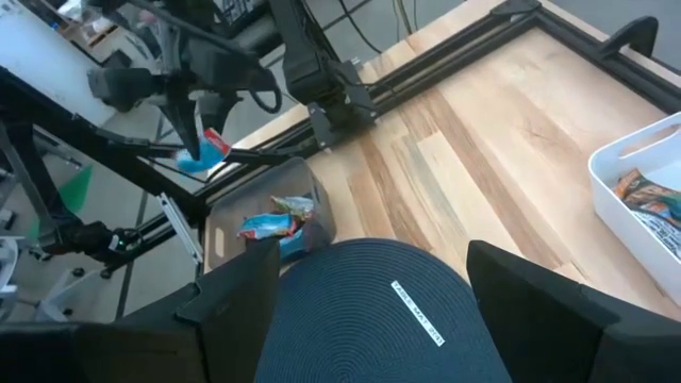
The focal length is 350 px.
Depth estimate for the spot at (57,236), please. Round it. 0.67 metres.
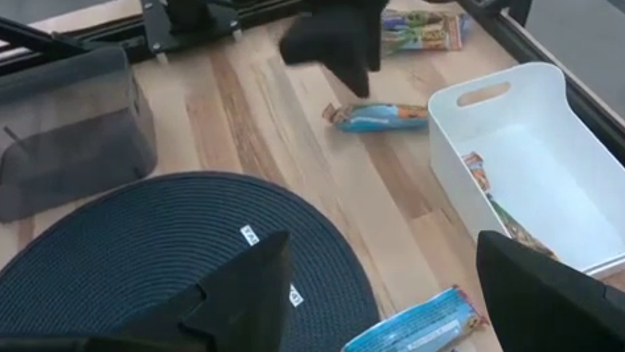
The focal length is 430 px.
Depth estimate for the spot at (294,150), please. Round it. 0.48 metres.
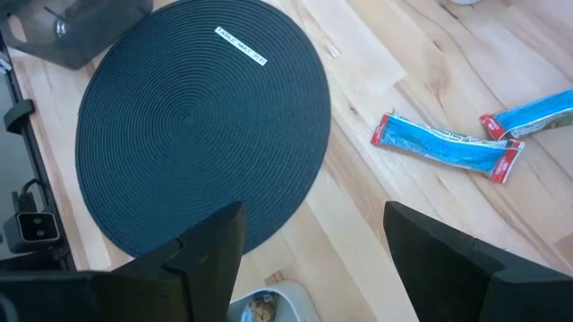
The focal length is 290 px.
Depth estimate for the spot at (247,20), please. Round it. 0.40 metres.
